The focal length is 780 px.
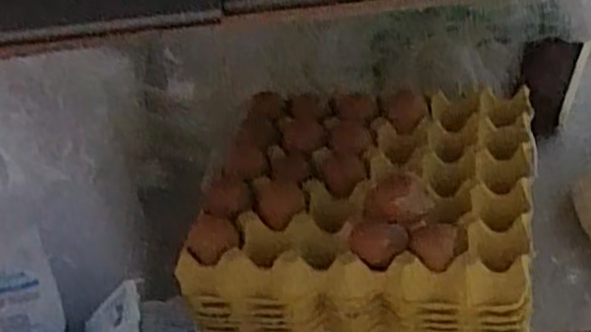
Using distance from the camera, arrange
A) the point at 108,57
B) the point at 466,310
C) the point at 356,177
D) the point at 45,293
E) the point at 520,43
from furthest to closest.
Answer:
the point at 520,43 → the point at 108,57 → the point at 356,177 → the point at 45,293 → the point at 466,310

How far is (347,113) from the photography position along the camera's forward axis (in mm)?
818

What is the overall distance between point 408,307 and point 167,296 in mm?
256

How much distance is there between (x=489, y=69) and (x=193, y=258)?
1.615ft

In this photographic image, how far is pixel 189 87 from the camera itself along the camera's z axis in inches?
34.64

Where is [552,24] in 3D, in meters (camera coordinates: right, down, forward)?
(0.308, -0.169, 0.927)

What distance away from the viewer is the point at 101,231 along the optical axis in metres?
0.699

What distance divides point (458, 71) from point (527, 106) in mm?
229

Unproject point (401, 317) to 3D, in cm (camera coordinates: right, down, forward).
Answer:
(8.8, 12.7, 64.2)

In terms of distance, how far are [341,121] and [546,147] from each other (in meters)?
0.268

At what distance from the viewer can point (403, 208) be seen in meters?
0.666

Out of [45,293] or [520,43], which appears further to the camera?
[520,43]

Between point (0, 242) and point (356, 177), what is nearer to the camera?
point (0, 242)

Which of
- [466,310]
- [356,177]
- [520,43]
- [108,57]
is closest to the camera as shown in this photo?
[466,310]

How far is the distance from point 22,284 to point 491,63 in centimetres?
60.4

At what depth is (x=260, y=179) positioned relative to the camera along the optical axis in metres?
0.759

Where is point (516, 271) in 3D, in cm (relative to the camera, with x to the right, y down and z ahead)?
(17.6, 8.3, 60.4)

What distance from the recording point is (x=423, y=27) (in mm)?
930

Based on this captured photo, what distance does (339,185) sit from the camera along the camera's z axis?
78.3 cm

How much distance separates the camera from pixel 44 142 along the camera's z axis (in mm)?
693

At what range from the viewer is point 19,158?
685 millimetres

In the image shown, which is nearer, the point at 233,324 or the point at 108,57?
the point at 233,324

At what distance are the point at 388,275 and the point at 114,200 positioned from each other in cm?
25.0
